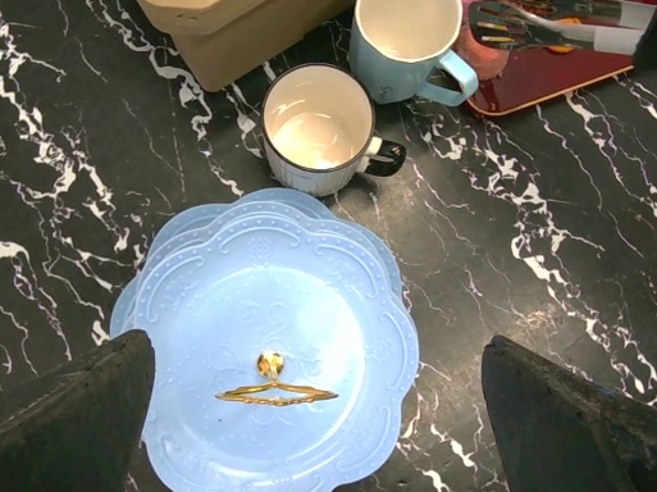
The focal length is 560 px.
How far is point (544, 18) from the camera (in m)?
0.41
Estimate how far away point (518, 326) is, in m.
0.52
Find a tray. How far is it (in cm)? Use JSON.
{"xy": [543, 73], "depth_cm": 53.7}
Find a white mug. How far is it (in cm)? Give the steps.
Pixel: (320, 144)
Endpoints: (264, 145), (373, 112)
Span in pixels = √((373 - 264)² + (145 - 112)²) = 114 px
Actual span ≈ 8.8 cm
Depth = focal length · actual span / span in pixels = 560 · 8.8 / 114 = 43.2 cm
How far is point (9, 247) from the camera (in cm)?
49.7
